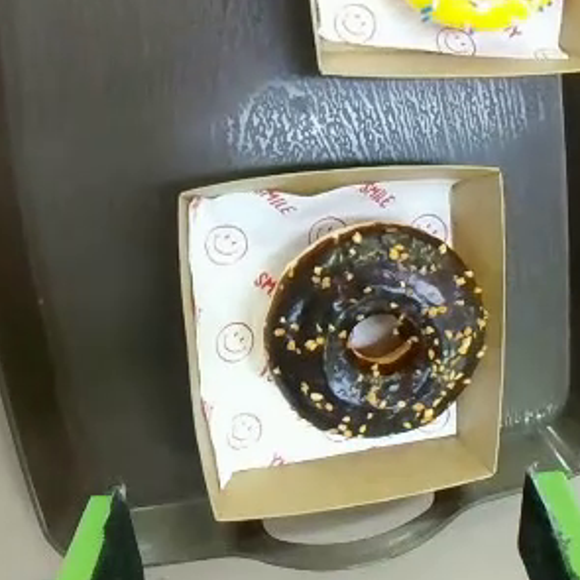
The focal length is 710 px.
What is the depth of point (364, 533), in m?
0.335
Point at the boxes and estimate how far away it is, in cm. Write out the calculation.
Position in the image: (486, 378)
Edge pixels: (336, 170), (364, 505)
Size in pixels = √((364 - 336)² + (505 - 170)²) = 336 px
Real size ≈ 14.7 cm
Depth = focal length · real size / size in pixels = 710 · 14.7 / 336 = 31.1 cm
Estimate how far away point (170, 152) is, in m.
0.292
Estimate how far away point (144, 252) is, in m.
0.298
